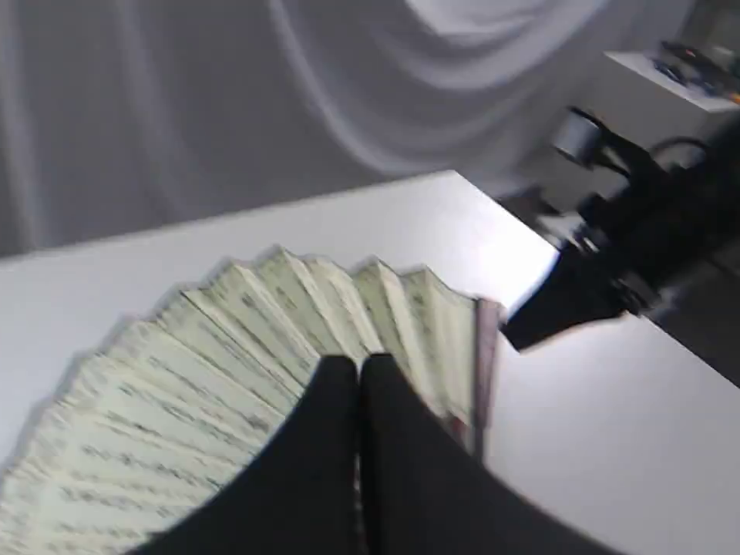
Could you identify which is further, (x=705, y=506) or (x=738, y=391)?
(x=738, y=391)

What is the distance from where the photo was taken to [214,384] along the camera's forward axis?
0.550 metres

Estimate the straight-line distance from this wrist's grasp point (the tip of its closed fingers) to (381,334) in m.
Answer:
0.527

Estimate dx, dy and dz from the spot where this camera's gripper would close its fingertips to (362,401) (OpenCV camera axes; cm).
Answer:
(0.0, -0.5, -2.4)

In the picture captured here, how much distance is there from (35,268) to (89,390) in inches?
5.65

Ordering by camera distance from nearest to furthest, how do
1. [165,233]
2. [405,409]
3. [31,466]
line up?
[405,409] < [31,466] < [165,233]

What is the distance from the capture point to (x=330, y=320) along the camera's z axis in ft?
2.118

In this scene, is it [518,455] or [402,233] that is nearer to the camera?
[518,455]

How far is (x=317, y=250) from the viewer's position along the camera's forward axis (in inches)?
28.37

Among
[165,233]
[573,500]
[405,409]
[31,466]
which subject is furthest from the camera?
[165,233]

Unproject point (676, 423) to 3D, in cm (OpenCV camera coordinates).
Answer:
(28.5, 13.5, 67.0)

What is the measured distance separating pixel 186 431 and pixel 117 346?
3.70 inches

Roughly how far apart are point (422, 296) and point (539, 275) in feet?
0.562

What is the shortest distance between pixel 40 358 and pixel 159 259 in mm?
152

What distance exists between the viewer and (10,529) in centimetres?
41.9

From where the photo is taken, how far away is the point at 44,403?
49.3 cm

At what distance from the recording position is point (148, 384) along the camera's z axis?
1.740 ft

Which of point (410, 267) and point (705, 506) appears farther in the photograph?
point (410, 267)

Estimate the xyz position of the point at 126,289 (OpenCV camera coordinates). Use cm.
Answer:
(-21.1, 1.0, 60.0)

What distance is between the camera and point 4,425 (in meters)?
0.473

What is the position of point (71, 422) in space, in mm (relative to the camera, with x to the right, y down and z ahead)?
(-208, 101, 487)

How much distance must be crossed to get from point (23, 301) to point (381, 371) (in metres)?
0.529

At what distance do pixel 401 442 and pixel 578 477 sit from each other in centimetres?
54.2

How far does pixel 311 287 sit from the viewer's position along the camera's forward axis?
672 mm

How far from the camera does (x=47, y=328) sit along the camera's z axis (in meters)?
0.544

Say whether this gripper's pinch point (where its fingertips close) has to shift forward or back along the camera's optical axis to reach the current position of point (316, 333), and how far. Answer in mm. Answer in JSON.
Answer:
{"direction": "forward", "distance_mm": 503}

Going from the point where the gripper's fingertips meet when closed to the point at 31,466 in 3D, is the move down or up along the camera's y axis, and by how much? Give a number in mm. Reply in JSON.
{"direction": "down", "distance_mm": 100}
